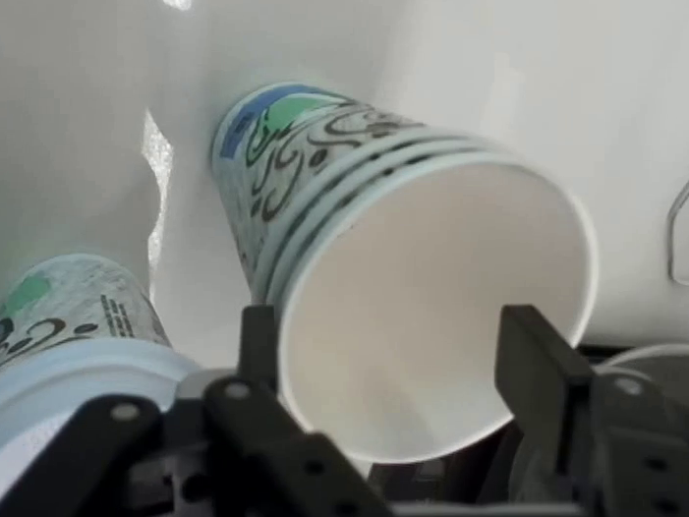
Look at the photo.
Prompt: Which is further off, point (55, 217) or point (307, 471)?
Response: Point (55, 217).

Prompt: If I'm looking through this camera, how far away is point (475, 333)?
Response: Roughly 22.0 cm.

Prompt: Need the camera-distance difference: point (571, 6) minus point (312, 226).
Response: Roughly 13.8 cm.

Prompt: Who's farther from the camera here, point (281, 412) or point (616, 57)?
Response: Point (616, 57).

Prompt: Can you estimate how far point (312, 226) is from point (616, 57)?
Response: Roughly 21.7 cm.

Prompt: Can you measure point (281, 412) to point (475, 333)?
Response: Roughly 11.6 cm.

